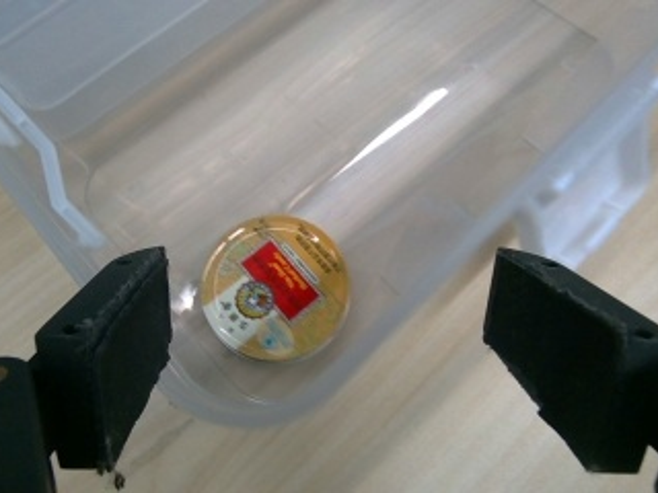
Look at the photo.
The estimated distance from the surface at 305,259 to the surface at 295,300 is 2.0 centimeters.
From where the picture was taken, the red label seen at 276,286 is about 20.7 centimeters away.
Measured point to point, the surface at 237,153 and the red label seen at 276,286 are 9.4 centimeters apart.
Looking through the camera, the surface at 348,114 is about 27.1 centimeters away.
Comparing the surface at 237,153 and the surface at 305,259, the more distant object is the surface at 237,153.
